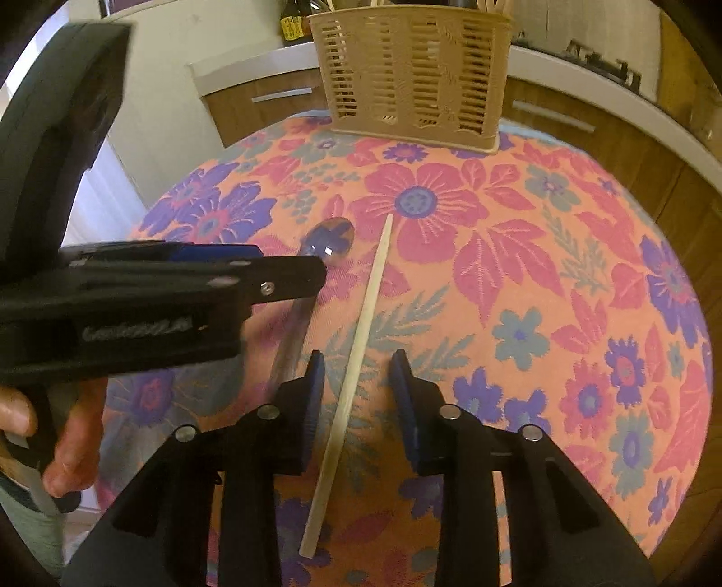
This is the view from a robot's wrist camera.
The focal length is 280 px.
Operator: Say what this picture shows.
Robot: A black gripper is held over a flower-patterned table with a pale stick and a spoon lying on it, and a woven-look basket behind them.
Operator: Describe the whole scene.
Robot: A round table with a bright floral cover stands in what looks like a kitchen, with a light counter and wooden cabinets curving behind it. A pale thin stick and a spoon lie on the table, and a tan basket holding utensils stands at the far side. Black gripper jaws reach in from the bottom, and a hand and black equipment show at the left.
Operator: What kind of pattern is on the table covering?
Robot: A colourful floral pattern
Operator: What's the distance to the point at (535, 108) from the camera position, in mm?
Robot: 283 mm
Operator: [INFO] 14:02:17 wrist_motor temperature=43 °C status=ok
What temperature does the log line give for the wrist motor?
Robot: The log gives the wrist motor temperature as 43 °C.
